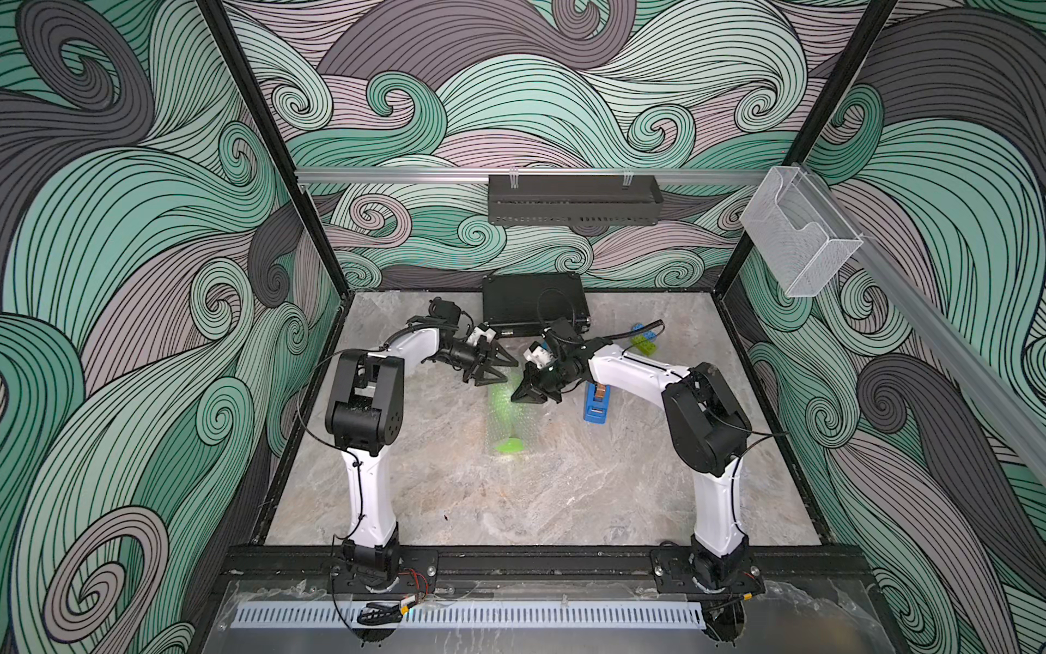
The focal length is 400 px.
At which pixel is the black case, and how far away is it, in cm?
(535, 309), 81.8 cm
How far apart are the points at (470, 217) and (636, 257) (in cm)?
51.3
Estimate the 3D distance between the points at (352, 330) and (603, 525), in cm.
82.9
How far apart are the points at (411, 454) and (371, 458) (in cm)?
35.3
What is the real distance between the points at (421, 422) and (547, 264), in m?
0.593
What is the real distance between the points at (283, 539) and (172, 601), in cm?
17.5
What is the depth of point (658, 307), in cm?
119.9
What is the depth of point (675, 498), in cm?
83.9
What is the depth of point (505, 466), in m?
0.886
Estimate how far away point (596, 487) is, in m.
0.858
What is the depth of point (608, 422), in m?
0.956
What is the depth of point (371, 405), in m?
0.566
